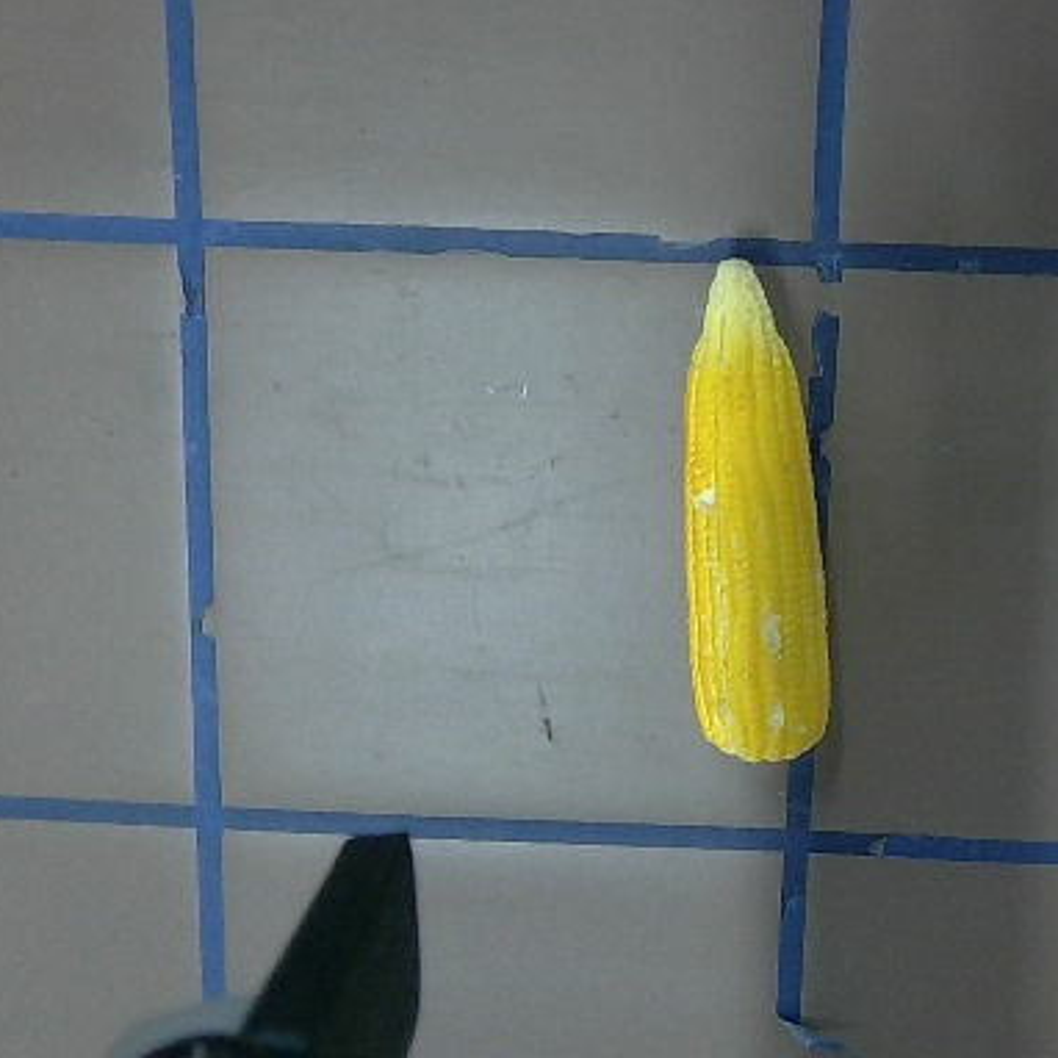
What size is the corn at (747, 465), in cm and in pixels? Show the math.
True size ≈ 18.2 cm
Edge pixels: (736, 261), (765, 761)
Apparent size = √((765 - 736)² + (761 - 261)²) = 501 px
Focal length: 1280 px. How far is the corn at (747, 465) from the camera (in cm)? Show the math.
Distance = focal length × true size / apparent size = 1280 × 18.2 / 501 = 46.5 cm
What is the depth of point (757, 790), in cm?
52.0
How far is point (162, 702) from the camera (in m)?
0.517
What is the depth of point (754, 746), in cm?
46.4
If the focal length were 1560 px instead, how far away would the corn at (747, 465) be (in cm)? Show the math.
Distance = focal length × true size / apparent size = 1560 × 18.2 / 501 = 56.7 cm
